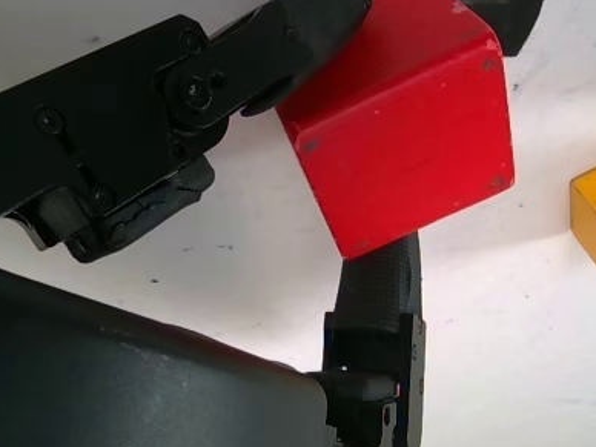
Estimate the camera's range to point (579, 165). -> 26.3 centimeters
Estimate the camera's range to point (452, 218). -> 26.4 centimeters
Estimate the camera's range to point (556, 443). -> 66.2 centimeters
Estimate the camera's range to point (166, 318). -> 25.0 centimeters
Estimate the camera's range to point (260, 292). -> 26.0 centimeters
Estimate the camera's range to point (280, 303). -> 27.1 centimeters
